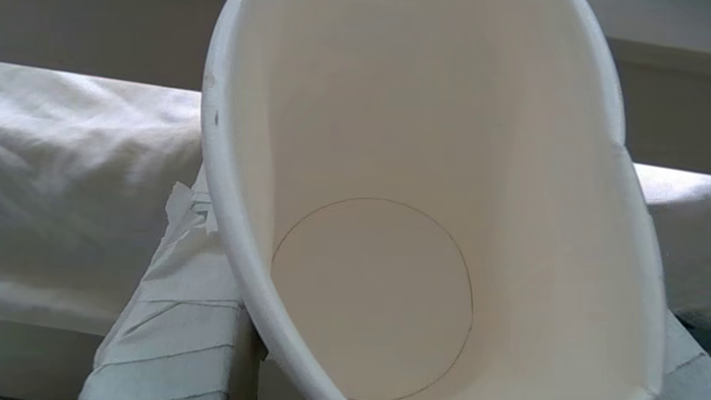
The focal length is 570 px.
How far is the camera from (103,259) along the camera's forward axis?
697 millimetres

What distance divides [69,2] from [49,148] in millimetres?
342

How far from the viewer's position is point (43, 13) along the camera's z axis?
0.362m

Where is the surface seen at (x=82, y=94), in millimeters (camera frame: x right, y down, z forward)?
(-329, -128, 669)

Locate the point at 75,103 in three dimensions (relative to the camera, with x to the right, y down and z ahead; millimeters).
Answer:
(-336, -116, 665)

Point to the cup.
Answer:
(421,153)

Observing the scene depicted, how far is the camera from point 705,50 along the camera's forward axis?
1.120ft

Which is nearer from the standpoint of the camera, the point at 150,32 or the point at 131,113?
the point at 150,32

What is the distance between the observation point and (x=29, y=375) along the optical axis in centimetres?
87.8

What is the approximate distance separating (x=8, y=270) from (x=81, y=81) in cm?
26.1

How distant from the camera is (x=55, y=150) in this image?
64.3 cm

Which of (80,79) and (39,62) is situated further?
(80,79)

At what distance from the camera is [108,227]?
2.216 feet

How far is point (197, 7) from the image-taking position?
1.146 ft

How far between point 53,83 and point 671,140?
2.114ft

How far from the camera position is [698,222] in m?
0.632

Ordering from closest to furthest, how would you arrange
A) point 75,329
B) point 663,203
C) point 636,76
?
point 636,76
point 663,203
point 75,329
